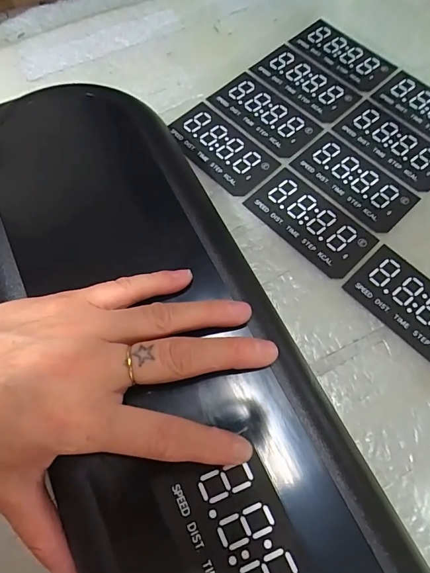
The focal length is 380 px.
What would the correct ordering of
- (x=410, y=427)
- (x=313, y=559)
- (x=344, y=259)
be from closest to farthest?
(x=313, y=559) < (x=410, y=427) < (x=344, y=259)

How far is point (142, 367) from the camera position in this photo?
6.58 inches

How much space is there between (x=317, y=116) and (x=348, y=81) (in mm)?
54

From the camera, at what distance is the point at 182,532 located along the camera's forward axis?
0.16m

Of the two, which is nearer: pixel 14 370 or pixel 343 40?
pixel 14 370

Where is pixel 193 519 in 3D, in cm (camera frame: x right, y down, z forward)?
(-0.9, 10.2, 16.6)

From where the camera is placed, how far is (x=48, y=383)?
15.8 cm

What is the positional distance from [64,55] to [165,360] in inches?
12.99

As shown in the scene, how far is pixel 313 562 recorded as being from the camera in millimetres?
156

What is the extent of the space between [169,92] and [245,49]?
86 mm

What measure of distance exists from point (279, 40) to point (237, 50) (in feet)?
0.14

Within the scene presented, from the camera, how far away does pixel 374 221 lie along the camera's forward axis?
0.923 ft

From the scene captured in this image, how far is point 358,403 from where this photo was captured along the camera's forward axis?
232mm

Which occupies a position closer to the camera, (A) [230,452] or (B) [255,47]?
(A) [230,452]

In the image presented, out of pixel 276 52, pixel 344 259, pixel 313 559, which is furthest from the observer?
pixel 276 52

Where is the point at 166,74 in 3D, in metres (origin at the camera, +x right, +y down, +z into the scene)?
(-0.044, -0.191, 0.340)

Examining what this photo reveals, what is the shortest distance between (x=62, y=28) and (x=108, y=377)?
14.44 inches

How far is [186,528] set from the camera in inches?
6.49

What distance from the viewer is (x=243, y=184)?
294mm

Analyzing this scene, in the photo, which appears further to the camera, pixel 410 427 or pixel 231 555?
pixel 410 427

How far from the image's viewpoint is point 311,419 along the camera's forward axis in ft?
0.59

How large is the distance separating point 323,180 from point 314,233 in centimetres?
5.0

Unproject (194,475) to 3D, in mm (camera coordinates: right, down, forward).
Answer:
(-9, 86, 172)
